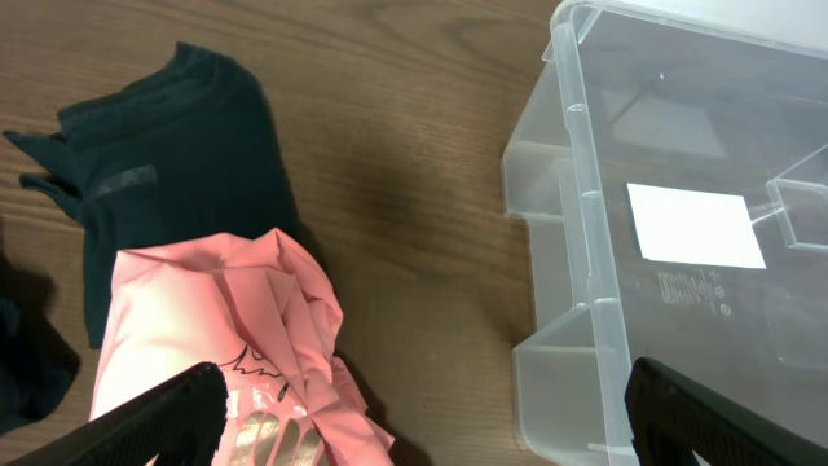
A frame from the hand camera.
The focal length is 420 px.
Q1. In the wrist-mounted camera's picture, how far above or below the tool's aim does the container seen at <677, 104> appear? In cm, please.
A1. up: 2.2

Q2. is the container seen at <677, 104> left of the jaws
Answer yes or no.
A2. no

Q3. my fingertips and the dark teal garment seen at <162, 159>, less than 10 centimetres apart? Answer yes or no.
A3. no

